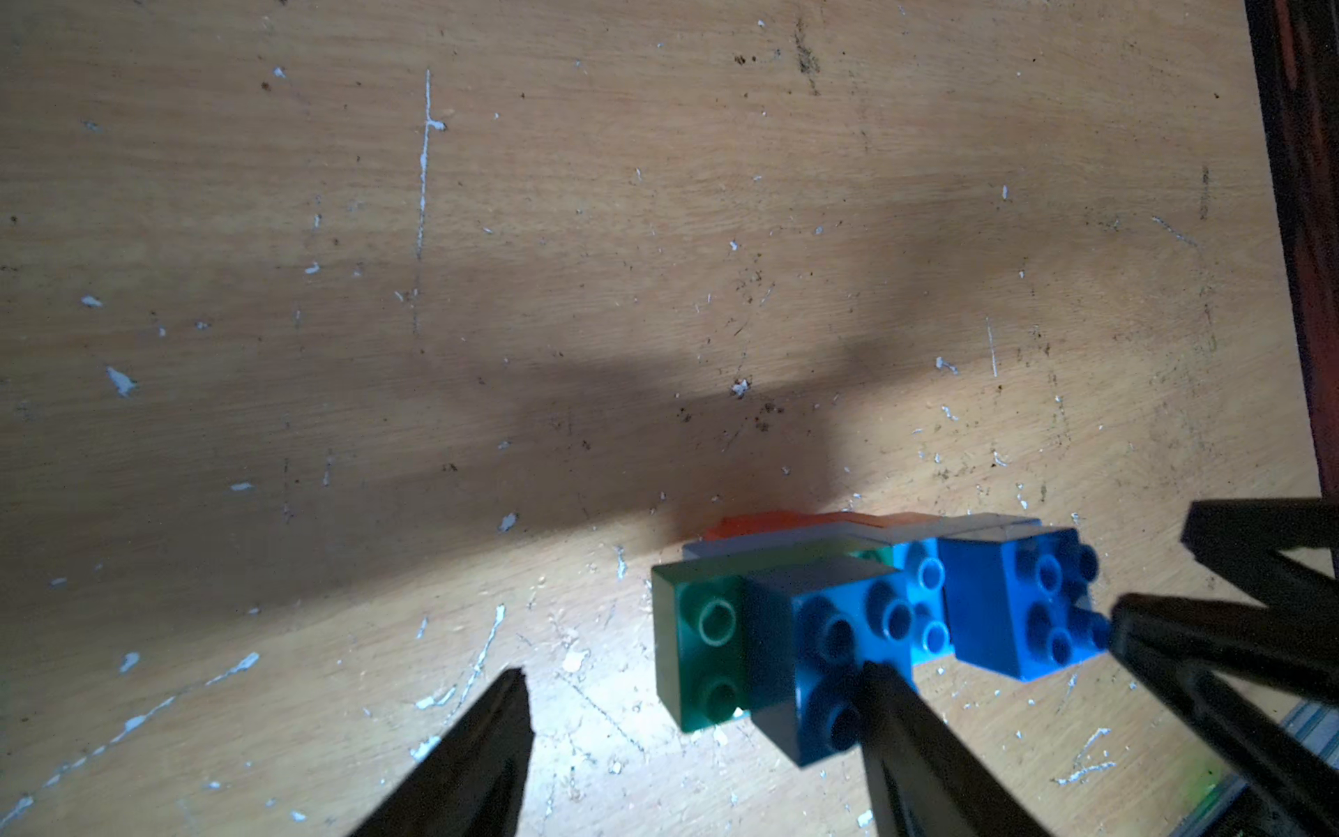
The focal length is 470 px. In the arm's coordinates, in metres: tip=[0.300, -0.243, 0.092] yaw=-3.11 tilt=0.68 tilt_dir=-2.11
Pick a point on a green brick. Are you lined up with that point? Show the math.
Green brick: at (699, 646)
Where the gripper would land, going straight down: (683, 688)
Offset right in the image ≈ 0.003 m
Offset up in the image ≈ 0.008 m
Image right, in the arm's axes = (cos(yaw), sin(yaw)) = (cos(-3.11), sin(-3.11)) = (-1.000, -0.032)
Image up, in the arm's axes = (-sin(yaw), cos(yaw)) = (0.032, -1.000)
Move = offset right * image right + offset up * image up = 0.003 * (-1.000, -0.032) + 0.008 * (0.032, -1.000) = (-0.003, -0.008) m
New position = tip + move = (0.300, -0.243) + (-0.003, -0.008) = (0.297, -0.251) m
Distance to move = sqrt((-0.003)^2 + (-0.008)^2) = 0.009 m
Lined up (within 0.02 m)? 0.009 < 0.02, so yes
